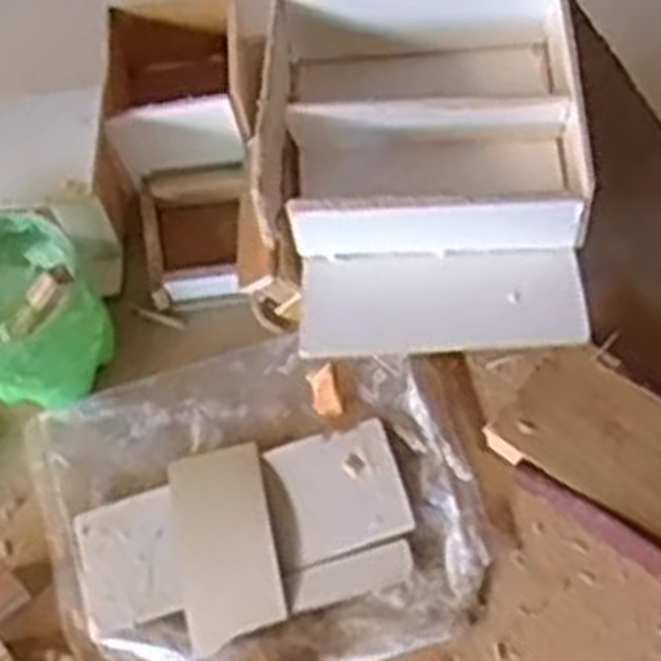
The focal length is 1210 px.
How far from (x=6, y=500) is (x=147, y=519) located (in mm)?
65

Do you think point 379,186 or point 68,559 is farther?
point 379,186

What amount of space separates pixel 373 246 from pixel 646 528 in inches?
6.43

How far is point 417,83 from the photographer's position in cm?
57.1

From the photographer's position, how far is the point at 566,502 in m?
0.48

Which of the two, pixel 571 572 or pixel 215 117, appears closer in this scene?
pixel 571 572

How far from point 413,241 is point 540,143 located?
0.08m

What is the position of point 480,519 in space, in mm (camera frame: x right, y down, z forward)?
(62, 77, 494)

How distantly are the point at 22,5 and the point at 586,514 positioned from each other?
73.0 cm

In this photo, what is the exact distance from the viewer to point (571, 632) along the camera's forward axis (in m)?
0.47

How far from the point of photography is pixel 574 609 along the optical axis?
1.570 feet

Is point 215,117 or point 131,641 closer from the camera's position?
point 131,641

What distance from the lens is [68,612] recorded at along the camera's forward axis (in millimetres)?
486

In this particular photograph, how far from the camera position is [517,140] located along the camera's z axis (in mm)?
545

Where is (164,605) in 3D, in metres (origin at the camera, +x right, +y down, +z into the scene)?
(-0.064, 0.107, 0.482)

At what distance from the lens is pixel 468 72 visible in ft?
1.86

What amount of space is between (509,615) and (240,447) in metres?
0.13

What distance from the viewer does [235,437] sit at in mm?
521

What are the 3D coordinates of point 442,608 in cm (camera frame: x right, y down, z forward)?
(4.4, 10.9, 47.8)

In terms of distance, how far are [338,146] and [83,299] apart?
0.429 ft

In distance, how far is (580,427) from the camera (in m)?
0.50
